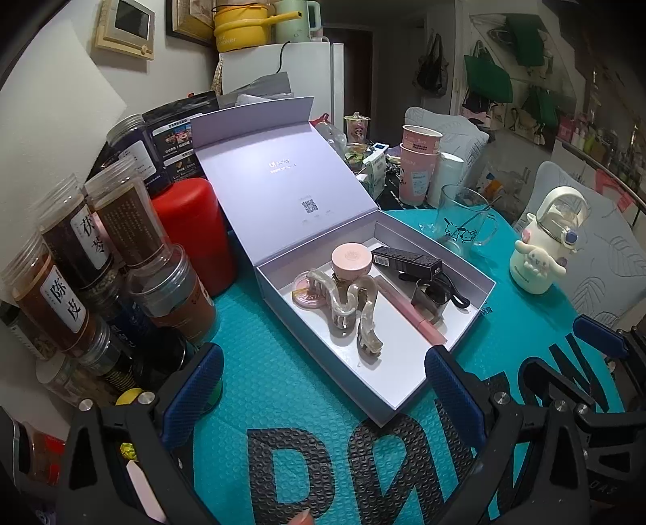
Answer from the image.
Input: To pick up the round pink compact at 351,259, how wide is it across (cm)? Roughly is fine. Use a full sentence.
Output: A grasp on the round pink compact at 351,259 requires a jaw opening of about 5 centimeters.
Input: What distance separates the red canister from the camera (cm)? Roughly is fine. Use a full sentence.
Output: The red canister appears at a camera distance of 25 centimeters.
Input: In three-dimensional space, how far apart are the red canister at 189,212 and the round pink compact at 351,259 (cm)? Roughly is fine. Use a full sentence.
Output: Measured point to point, the red canister at 189,212 and the round pink compact at 351,259 are 20 centimeters apart.
